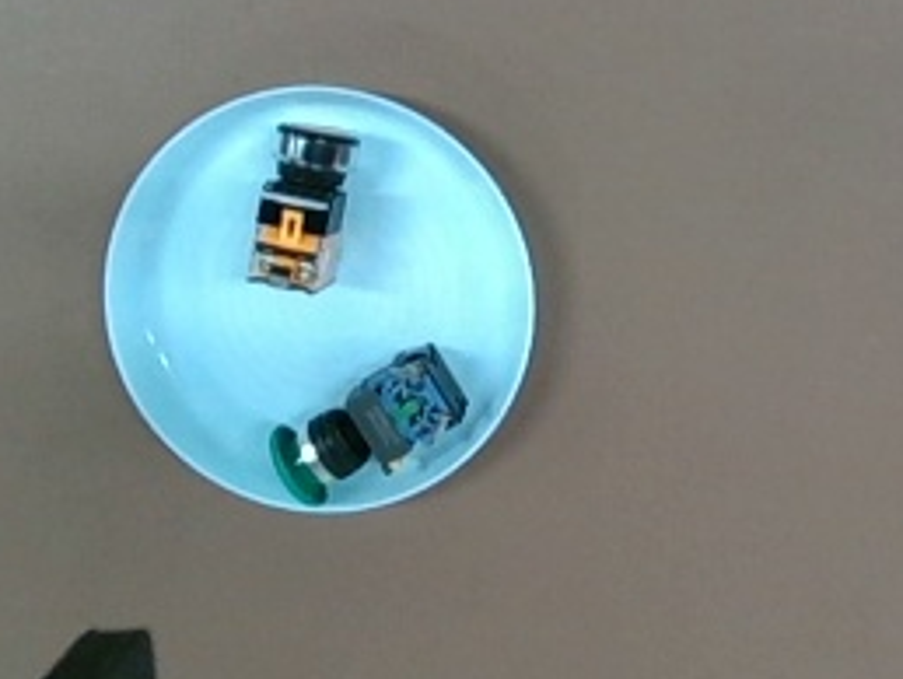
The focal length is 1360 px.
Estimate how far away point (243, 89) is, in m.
0.588
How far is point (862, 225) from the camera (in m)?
0.583
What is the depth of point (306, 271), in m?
0.554
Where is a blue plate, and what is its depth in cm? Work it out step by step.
Position in the image: (225, 355)
Opposite edges: (106, 299), (533, 299)
Size in the image = 533 - 106 = 427 px
True size ≈ 18.4 cm
Depth = focal length × true size / size in the image = 1360 × 18.4 / 427 = 58.6 cm
